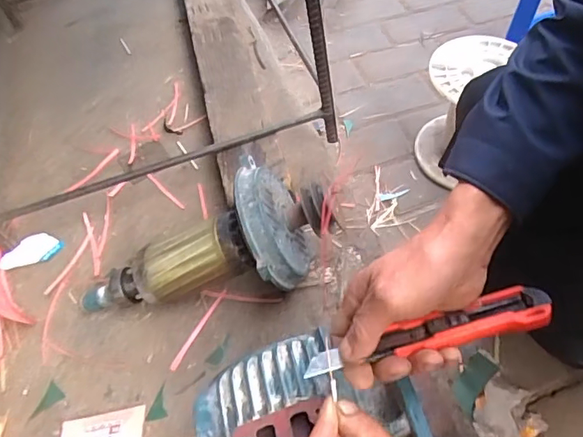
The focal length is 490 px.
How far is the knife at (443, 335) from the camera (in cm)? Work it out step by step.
Edges: (312, 357), (552, 306)
Physical span across the line of sight ≈ 18.8 cm
Apparent span = sqrt((552 - 312)^2 + (357 - 306)^2) = 245 px
Depth = focal length * physical span / apparent span = 490 * 18.8 / 245 = 37.6 cm
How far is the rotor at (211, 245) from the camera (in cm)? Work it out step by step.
Edges: (88, 288), (313, 267)
Physical span across the line of sight ≈ 28.3 cm
Apparent span = sqrt((313 - 88)^2 + (288 - 267)^2) = 226 px
Depth = focal length * physical span / apparent span = 490 * 28.3 / 226 = 61.4 cm
